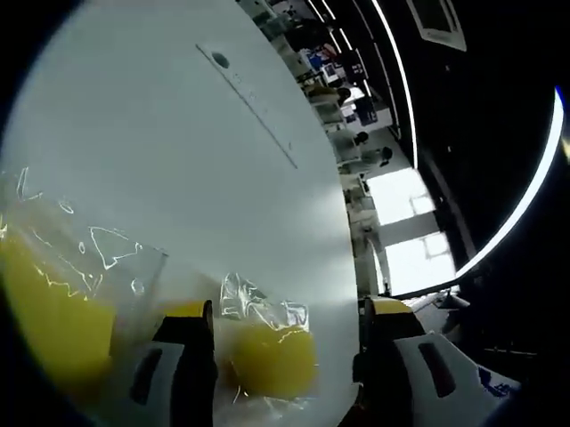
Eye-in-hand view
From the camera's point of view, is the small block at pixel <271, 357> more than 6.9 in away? no
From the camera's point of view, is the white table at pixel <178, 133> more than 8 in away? no
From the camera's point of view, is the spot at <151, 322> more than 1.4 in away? yes
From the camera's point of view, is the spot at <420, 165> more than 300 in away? no
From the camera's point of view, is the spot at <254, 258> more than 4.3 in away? yes
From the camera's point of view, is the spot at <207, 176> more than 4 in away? yes
